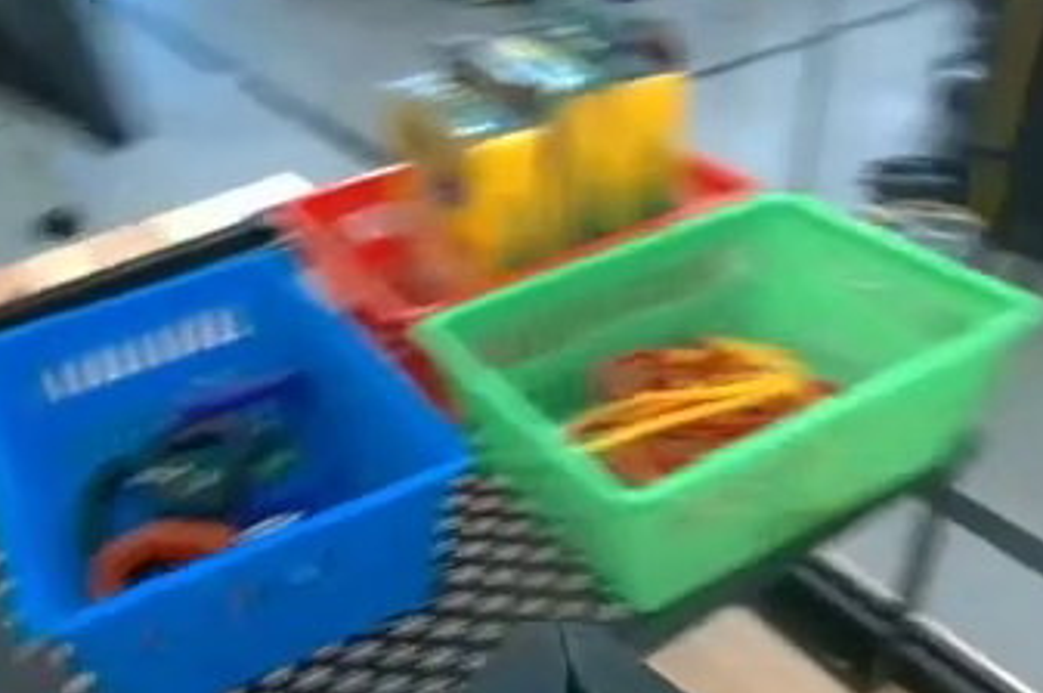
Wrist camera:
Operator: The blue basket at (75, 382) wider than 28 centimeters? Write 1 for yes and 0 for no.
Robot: 0
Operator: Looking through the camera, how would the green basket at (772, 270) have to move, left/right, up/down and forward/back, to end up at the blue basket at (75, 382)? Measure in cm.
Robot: left: 24.7 centimeters, then down: 4.3 centimeters, then back: 2.3 centimeters
